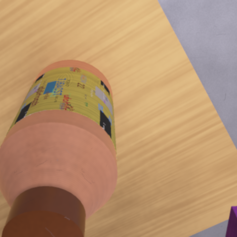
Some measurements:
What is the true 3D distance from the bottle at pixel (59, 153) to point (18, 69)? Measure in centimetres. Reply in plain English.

As the crow flies, the bottle at pixel (59, 153) to point (18, 69) is 10.7cm.

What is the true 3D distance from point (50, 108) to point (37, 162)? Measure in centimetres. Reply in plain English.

As the crow flies, point (50, 108) to point (37, 162) is 3.1cm.

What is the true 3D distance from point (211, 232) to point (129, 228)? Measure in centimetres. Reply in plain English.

As the crow flies, point (211, 232) to point (129, 228) is 7.5cm.

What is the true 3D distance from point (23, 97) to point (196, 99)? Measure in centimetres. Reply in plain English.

As the crow flies, point (23, 97) to point (196, 99) is 12.2cm.

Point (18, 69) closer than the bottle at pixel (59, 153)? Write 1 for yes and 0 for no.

0

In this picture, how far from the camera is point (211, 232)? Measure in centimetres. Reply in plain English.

From the viewpoint of this photo, point (211, 232) is 30.1cm away.

